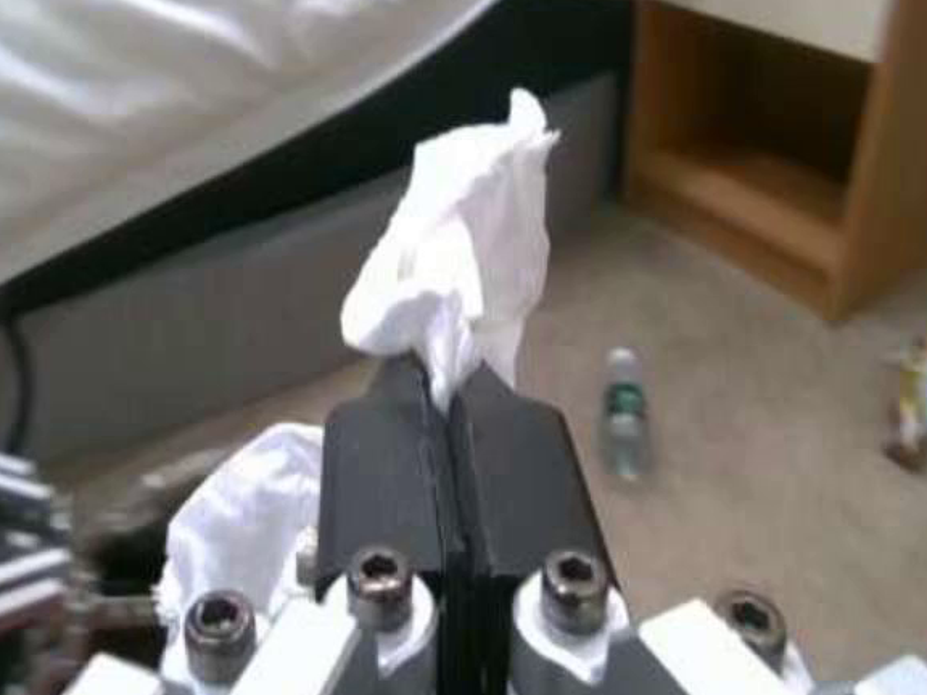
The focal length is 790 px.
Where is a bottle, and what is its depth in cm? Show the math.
Position in the image: (625, 406)
Endpoints: (624, 348), (624, 478)
Apparent span = 478 - 348 = 130 px
Actual span: about 15.9 cm
Depth = focal length * actual span / apparent span = 790 * 15.9 / 130 = 96.6 cm
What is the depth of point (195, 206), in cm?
95.4
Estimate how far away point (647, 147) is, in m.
1.267
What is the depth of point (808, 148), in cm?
124.9
